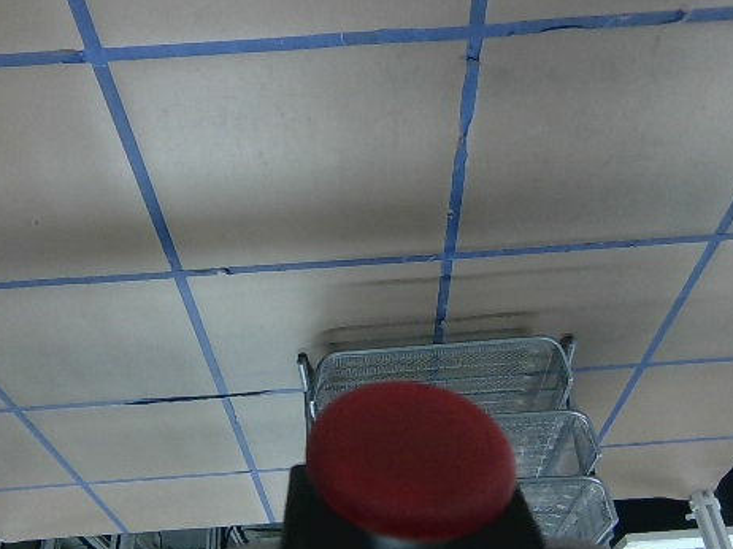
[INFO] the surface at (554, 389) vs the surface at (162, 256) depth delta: 18.5 cm
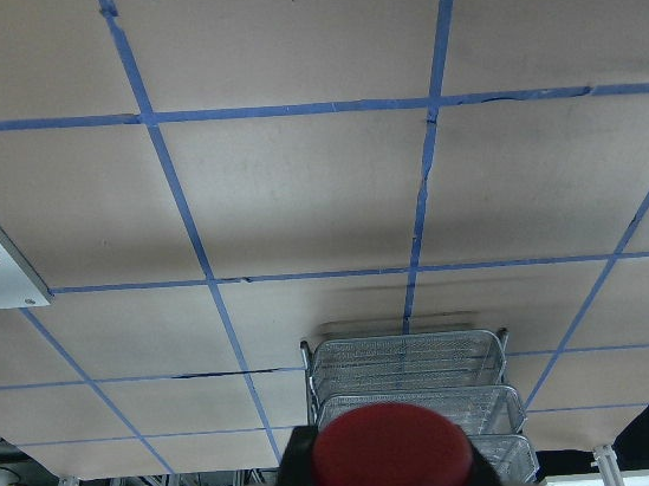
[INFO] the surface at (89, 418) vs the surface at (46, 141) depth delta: 46.6 cm
